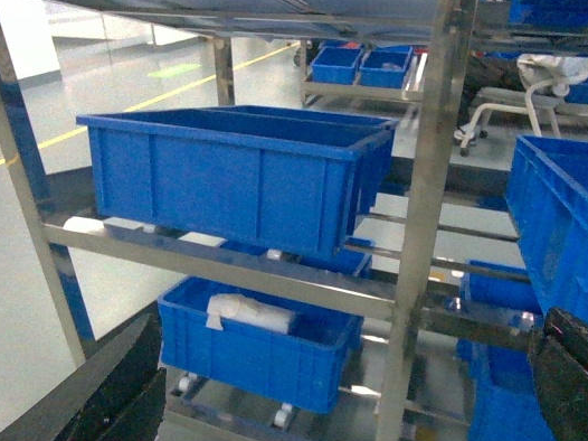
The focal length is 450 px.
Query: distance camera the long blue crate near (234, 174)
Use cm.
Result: 68.3
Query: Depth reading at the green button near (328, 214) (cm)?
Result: Not in the image.
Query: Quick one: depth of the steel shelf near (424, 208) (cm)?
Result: 52.2
